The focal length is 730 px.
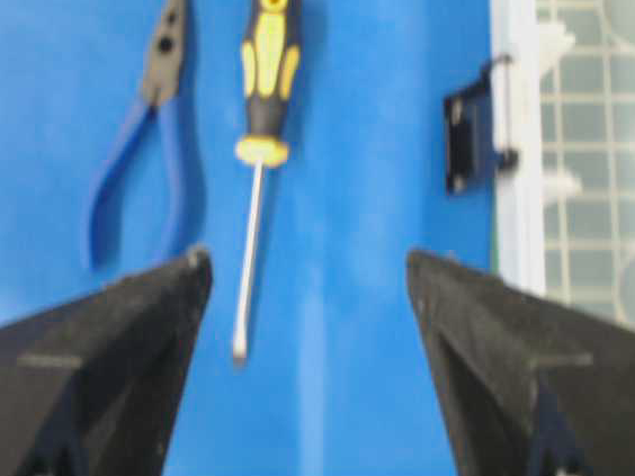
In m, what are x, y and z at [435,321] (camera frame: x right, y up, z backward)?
(0.022, -0.015, -0.136)

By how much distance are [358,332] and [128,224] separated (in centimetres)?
11.8

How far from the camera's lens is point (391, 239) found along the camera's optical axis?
0.335m

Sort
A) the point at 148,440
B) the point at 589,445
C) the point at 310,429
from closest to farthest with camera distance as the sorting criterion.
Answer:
the point at 589,445, the point at 148,440, the point at 310,429

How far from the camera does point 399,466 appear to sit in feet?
1.056

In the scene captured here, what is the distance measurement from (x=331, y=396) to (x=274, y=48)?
157 millimetres

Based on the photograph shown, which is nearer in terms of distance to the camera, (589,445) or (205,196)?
(589,445)

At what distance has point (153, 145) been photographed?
0.347 meters

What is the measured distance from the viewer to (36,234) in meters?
0.344

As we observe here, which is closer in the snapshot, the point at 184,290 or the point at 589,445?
the point at 589,445

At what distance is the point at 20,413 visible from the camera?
0.079 metres

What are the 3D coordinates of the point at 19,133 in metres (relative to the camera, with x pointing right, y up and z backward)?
(-0.143, 0.050, -0.351)

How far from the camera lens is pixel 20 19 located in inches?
14.09

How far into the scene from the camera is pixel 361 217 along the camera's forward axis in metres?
0.336

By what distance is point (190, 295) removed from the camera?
0.140m

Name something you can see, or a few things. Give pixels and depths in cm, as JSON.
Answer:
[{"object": "screwdriver", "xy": [266, 63], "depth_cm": 32.6}]

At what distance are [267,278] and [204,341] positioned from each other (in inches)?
1.60

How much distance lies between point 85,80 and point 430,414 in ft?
0.743
